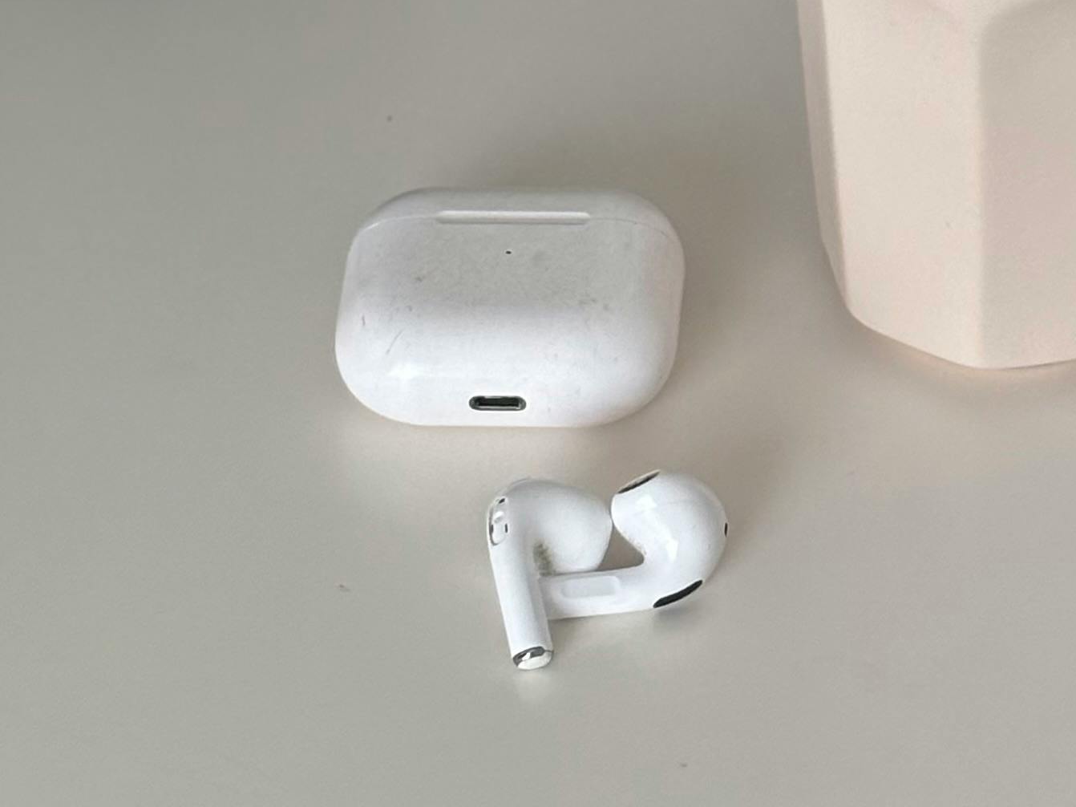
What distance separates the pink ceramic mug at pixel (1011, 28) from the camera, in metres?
Roughly 0.803 m.
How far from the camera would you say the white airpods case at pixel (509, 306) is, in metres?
About 0.836 m.
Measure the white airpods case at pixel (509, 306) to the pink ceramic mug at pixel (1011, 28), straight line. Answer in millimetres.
It's about 106 mm.
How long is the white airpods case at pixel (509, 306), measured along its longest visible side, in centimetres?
Somewhere around 6.0 cm.
